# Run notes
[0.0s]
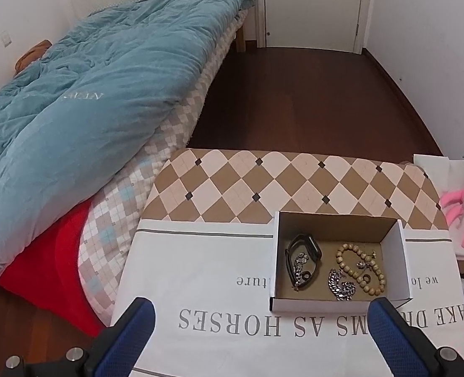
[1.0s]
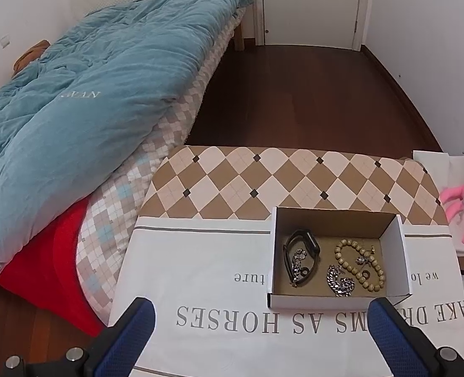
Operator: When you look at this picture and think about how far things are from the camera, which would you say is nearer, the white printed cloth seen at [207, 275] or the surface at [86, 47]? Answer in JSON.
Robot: {"estimate": "white printed cloth seen at [207, 275]"}
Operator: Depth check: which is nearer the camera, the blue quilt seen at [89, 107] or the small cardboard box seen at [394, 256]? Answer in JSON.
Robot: {"estimate": "small cardboard box"}
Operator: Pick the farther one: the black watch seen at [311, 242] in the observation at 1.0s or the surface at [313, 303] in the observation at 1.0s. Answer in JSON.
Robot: {"estimate": "black watch seen at [311, 242] in the observation at 1.0s"}
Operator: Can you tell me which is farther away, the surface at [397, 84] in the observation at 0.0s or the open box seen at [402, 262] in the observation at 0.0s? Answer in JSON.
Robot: {"estimate": "surface at [397, 84] in the observation at 0.0s"}
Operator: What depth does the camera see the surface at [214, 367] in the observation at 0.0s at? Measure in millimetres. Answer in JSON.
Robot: {"estimate_mm": 276}
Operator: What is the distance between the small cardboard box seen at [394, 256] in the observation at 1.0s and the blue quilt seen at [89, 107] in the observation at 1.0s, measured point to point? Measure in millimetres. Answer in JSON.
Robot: {"estimate_mm": 562}
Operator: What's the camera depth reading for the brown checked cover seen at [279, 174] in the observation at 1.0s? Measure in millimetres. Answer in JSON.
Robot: {"estimate_mm": 461}
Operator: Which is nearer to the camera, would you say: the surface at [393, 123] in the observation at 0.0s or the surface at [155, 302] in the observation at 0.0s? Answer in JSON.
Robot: {"estimate": "surface at [155, 302] in the observation at 0.0s"}
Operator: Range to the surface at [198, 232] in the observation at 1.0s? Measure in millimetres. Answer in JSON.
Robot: {"estimate_mm": 406}
